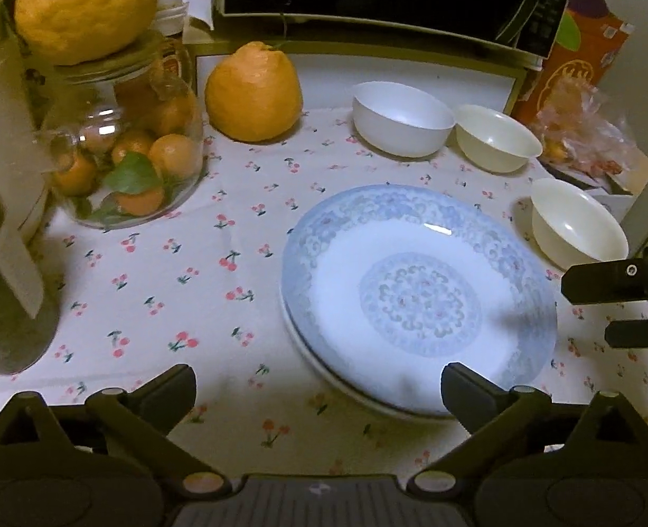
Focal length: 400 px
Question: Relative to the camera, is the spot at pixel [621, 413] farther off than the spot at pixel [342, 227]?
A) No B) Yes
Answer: A

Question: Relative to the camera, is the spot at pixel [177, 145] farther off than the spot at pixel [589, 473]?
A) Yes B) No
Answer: A

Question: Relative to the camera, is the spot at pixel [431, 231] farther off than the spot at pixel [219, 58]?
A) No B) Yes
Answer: A

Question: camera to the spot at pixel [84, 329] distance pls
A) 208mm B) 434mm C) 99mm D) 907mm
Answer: A

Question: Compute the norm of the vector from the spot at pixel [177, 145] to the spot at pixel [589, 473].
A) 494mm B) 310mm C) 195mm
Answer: B

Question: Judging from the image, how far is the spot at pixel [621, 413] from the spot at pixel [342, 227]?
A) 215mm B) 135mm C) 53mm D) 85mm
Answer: A

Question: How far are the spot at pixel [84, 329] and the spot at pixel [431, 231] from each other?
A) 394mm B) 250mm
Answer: B

